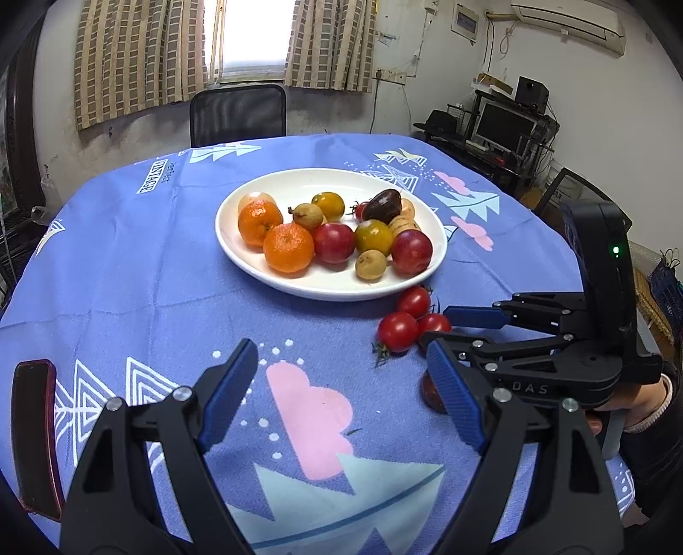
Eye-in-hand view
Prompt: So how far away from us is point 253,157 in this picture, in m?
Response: 0.458m.

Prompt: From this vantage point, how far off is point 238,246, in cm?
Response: 24.2cm.

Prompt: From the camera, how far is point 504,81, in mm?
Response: 1196mm.

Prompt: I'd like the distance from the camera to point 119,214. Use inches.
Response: 11.0in.

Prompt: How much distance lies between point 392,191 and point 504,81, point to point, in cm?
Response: 188.9cm.

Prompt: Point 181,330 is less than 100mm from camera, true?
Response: No.

